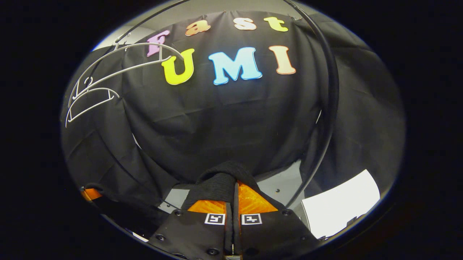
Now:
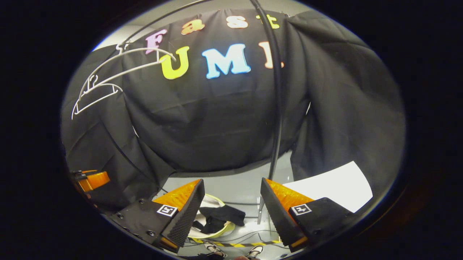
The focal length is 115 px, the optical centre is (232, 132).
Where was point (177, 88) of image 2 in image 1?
[181, 95]
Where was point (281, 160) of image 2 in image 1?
[290, 170]
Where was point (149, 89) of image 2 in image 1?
[150, 95]
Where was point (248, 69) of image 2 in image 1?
[259, 75]
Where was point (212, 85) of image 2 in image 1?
[220, 92]
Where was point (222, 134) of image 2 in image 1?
[231, 145]
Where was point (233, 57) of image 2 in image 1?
[242, 62]
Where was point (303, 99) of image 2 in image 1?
[314, 107]
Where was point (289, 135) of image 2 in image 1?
[299, 145]
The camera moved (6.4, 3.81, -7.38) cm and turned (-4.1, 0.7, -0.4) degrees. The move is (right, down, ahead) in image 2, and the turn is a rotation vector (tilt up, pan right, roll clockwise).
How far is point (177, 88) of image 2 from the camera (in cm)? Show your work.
Same point in image 1: (181, 95)
Lens distortion: too large to triangulate
Depth ≈ 82.0 cm
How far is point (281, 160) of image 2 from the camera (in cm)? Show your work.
Same point in image 1: (290, 170)
Lens distortion: too large to triangulate
Depth ≈ 125.3 cm
